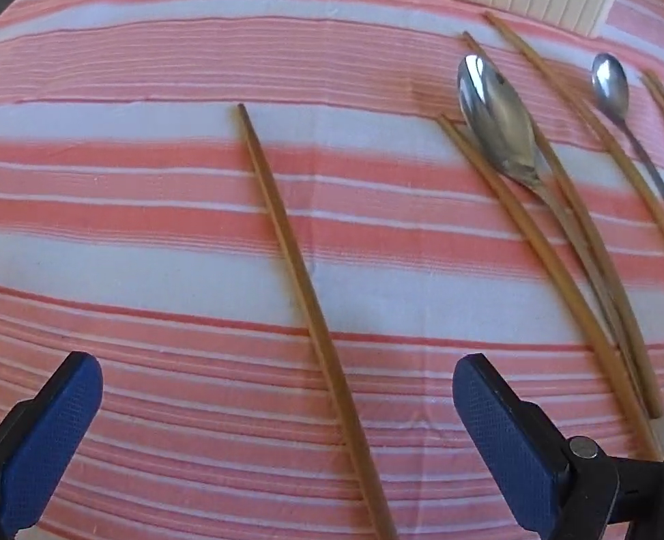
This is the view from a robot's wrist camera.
**Question:** If I'm looking through this camera, how far away is the surface at (574, 175)?
[1] 18.1 cm
[2] 8.6 cm
**Answer:** [1] 18.1 cm

**Question:** So how far away from us is the surface at (485, 204) in this picture?
[1] 16.7 cm
[2] 27.6 cm
[3] 45.5 cm
**Answer:** [1] 16.7 cm

**Question:** Distance of the surface at (33, 292) relative to the surface at (565, 422)?
[1] 8.4 cm
[2] 19.9 cm
[3] 12.9 cm
[4] 5.4 cm
**Answer:** [2] 19.9 cm

**Question:** What's the depth to the surface at (565, 422)?
[1] 7.0 cm
[2] 12.6 cm
**Answer:** [2] 12.6 cm

**Question:** how far the surface at (485, 204) from the surface at (498, 118)
[1] 4.1 cm
[2] 11.0 cm
[3] 6.8 cm
**Answer:** [1] 4.1 cm

**Question:** What's the distance to the surface at (213, 396) from the camera position?
[1] 5.9 cm
[2] 2.9 cm
[3] 12.2 cm
**Answer:** [3] 12.2 cm

**Question:** What's the distance to the surface at (33, 292) from the camera position?
[1] 4.7 cm
[2] 7.8 cm
[3] 12.9 cm
[4] 21.3 cm
**Answer:** [3] 12.9 cm

**Question:** How far apart are the surface at (213, 396) and the surface at (113, 529) in real space, point to point?
[1] 8.3 cm
[2] 5.5 cm
**Answer:** [2] 5.5 cm

